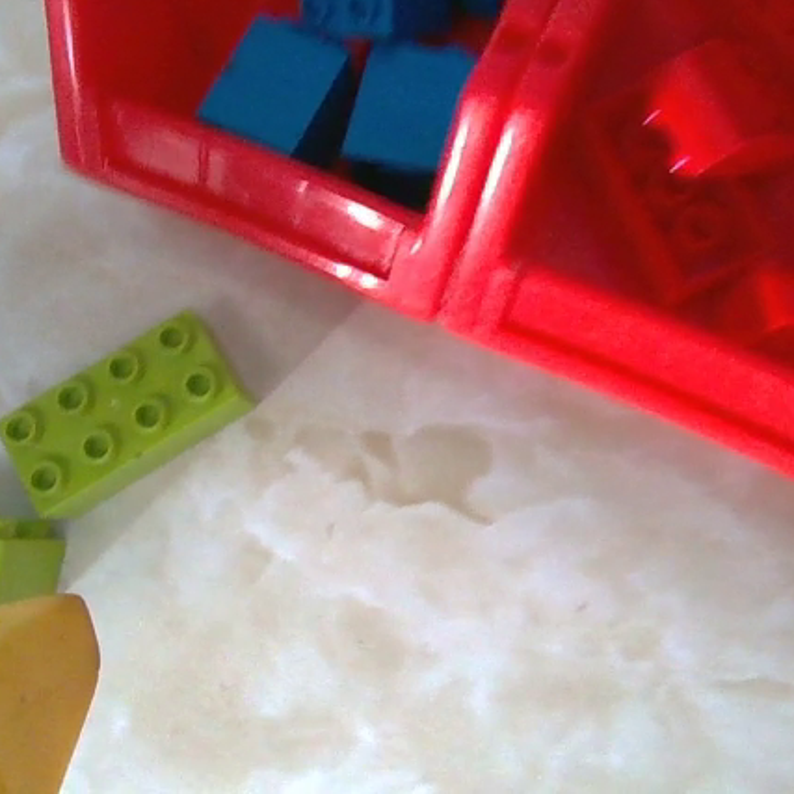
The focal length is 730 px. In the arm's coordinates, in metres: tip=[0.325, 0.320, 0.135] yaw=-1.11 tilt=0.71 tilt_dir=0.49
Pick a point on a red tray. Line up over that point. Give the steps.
Red tray: pixel (739, 199)
Spot straight below the gripper: (465, 587)
Error right in the picture: about 0.082 m
Error up in the picture: about 0.108 m
Picture right, in the arm's axes = (cos(yaw), sin(yaw)) = (cos(-1.11), sin(-1.11)) = (0.445, -0.896)
Picture up, in the arm's axes = (-sin(yaw), cos(yaw)) = (0.896, 0.445)
Move = error right * picture right + error up * picture up = 0.082 * (0.445, -0.896) + 0.108 * (0.896, 0.445) = (0.133, -0.025) m
New position = tip + move = (0.325, 0.320) + (0.133, -0.025) = (0.458, 0.295) m
Length of the move = sqrt(0.133^2 + (-0.025)^2) = 0.135 m
Lined up to begin with (within 0.02 m)? 0.135 >= 0.02, so no
